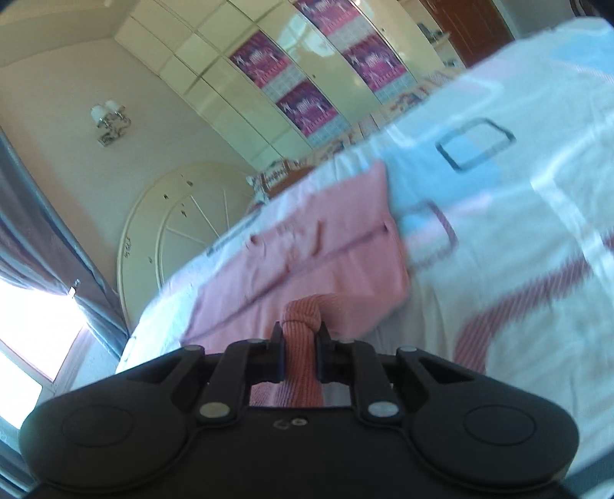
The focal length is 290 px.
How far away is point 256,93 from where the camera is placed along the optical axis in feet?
7.110

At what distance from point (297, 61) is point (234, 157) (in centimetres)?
104.3

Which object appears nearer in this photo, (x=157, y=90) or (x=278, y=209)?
(x=278, y=209)

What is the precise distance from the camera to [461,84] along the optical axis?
459mm

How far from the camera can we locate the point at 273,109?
2258 mm

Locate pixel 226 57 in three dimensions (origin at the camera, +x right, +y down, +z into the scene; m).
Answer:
(-0.635, -1.754, 1.934)

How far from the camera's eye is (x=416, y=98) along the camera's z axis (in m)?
1.417

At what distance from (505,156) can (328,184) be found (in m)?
0.376

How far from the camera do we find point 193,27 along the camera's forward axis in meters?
1.717

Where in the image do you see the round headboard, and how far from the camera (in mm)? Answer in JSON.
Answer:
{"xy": [184, 215], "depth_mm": 1643}

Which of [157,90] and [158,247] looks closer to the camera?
[158,247]

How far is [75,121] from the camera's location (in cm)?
121.9

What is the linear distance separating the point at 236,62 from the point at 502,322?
8.564ft

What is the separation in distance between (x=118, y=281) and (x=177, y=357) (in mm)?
1343

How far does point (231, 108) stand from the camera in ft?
7.427

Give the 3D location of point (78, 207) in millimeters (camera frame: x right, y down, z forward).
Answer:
(-1155, -289, 1140)

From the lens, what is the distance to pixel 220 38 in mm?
1810

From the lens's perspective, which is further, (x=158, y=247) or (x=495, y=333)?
(x=158, y=247)
